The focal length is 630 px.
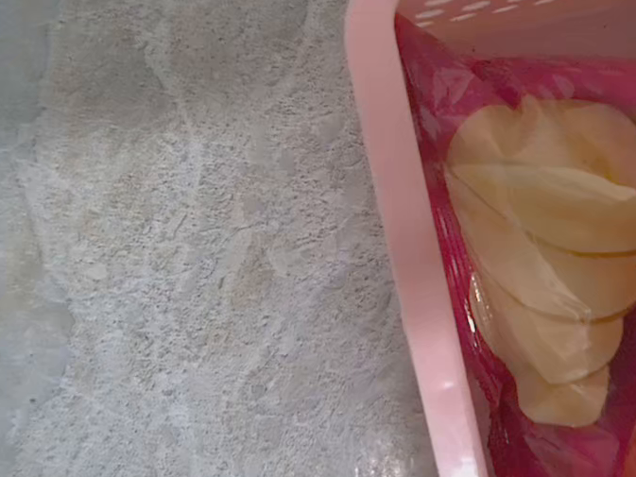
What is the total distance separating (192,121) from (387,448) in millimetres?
123

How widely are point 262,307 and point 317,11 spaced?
0.305 feet

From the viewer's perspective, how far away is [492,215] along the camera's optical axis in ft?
0.47

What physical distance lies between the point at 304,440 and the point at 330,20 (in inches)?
5.21

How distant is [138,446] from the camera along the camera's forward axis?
0.23m

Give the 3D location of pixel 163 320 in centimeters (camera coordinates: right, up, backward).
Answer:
(-4.5, -2.2, -22.5)

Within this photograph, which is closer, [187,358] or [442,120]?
[442,120]

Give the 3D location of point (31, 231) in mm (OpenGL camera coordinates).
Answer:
(-81, 4, -220)

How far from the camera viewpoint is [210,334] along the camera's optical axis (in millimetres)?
226

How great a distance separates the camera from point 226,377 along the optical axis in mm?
228

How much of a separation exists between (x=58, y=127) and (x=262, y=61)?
0.202ft

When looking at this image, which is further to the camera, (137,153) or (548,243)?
(137,153)

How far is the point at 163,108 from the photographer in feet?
0.70

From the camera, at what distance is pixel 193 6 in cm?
21.0

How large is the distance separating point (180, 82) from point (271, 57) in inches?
1.13

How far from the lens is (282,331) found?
8.92 inches

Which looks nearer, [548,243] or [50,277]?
[548,243]

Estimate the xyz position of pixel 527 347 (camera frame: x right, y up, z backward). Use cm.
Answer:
(5.0, -2.4, -14.7)

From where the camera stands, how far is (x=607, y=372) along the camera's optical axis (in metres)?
0.14

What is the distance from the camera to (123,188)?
218mm

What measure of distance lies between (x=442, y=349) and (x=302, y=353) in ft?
0.30
